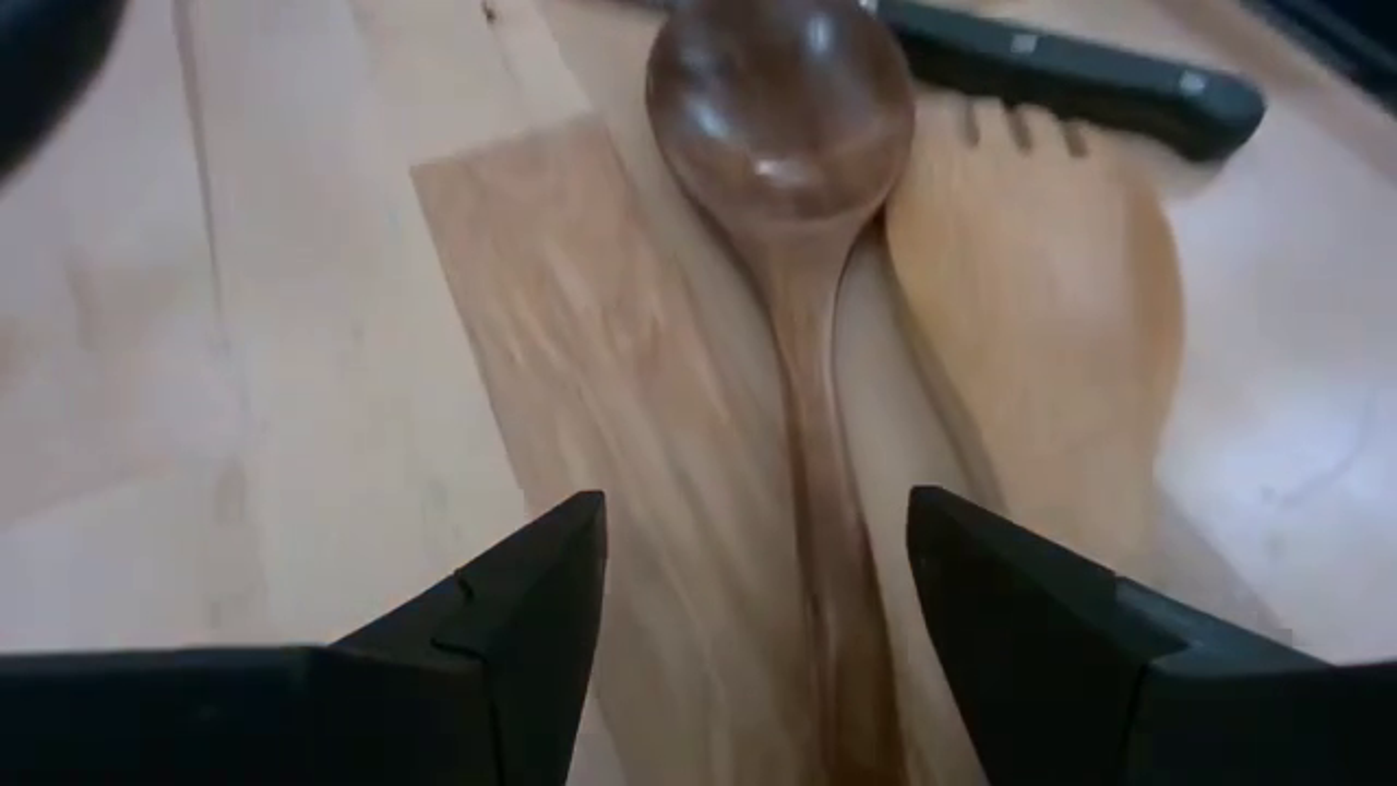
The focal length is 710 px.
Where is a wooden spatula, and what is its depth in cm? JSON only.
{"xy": [1031, 239], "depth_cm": 15.0}
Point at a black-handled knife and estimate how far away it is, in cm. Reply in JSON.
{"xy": [1166, 99], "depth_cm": 16.7}
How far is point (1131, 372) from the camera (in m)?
0.135
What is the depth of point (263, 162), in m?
0.165
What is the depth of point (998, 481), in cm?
12.5
